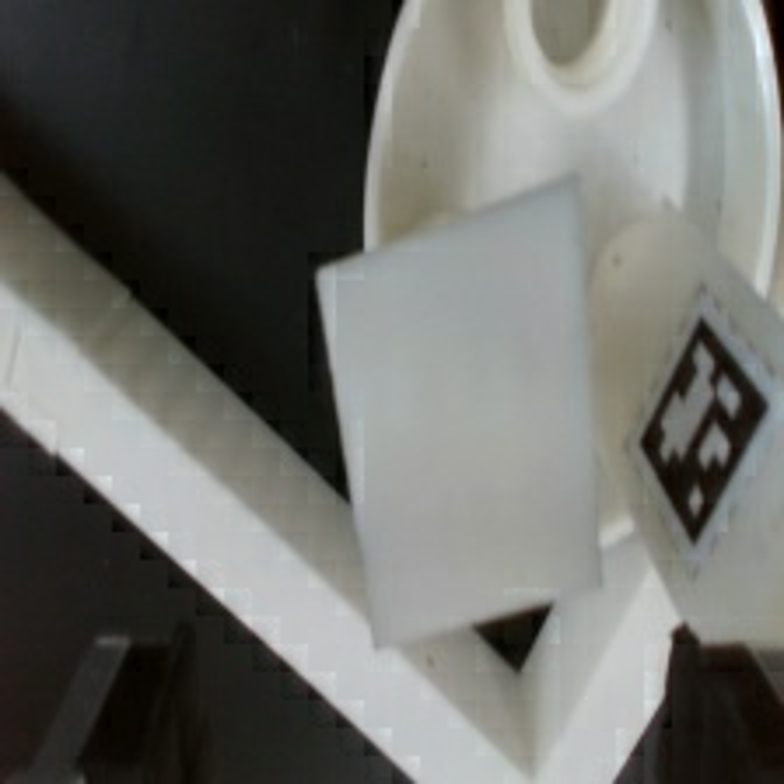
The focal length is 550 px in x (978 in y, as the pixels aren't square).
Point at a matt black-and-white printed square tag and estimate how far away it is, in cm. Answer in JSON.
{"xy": [705, 428], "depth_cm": 11.1}
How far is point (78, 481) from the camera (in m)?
0.192
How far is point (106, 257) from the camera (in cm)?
17.4
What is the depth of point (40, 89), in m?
0.164
